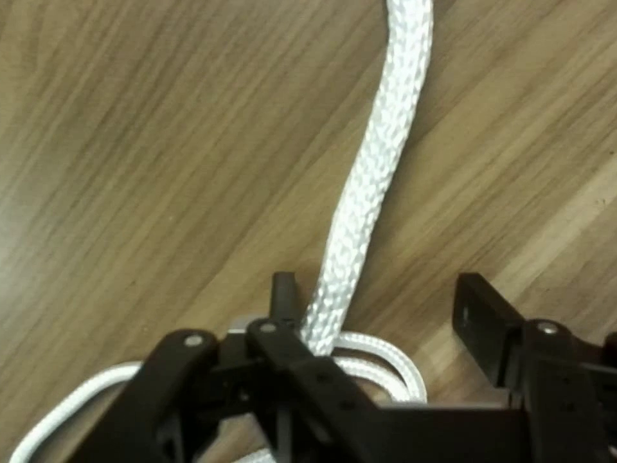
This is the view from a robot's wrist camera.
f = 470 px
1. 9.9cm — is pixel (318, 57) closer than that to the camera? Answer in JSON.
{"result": false}
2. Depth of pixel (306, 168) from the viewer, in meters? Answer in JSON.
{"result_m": 0.160}
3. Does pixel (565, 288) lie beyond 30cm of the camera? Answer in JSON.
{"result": false}
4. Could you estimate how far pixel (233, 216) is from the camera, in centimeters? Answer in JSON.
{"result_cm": 16.2}
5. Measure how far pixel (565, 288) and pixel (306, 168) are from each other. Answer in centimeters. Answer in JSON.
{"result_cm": 10.0}
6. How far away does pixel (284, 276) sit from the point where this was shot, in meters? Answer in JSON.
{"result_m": 0.157}
